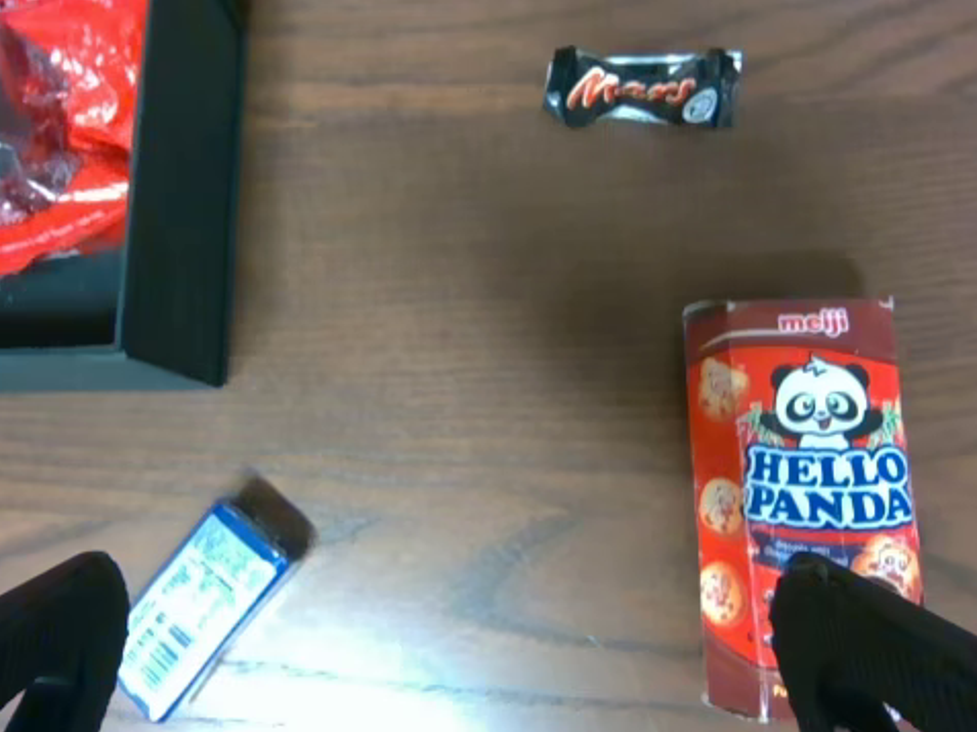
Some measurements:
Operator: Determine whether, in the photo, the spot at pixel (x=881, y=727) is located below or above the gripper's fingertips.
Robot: below
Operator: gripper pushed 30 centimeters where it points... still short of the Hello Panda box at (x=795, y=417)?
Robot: no
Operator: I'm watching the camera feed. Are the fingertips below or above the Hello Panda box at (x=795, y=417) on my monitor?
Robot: below
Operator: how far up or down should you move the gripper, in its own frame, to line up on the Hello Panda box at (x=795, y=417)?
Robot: down by 4.1 centimeters
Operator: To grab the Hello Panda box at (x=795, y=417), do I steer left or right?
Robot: right
